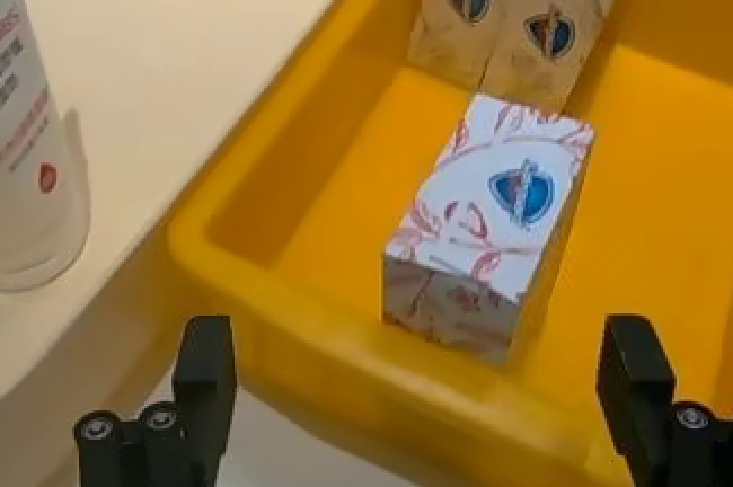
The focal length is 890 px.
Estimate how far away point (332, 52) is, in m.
0.299
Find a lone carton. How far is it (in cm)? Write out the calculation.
Pixel: (492, 219)
Endpoints: (431, 337), (533, 109)
Span in the image = √((533 - 431)² + (337 - 109)²) = 250 px
True span ≈ 6.7 cm
Depth = focal length · true span / span in the image = 890 · 6.7 / 250 = 23.9 cm
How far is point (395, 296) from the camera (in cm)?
22.4
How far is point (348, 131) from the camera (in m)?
0.350
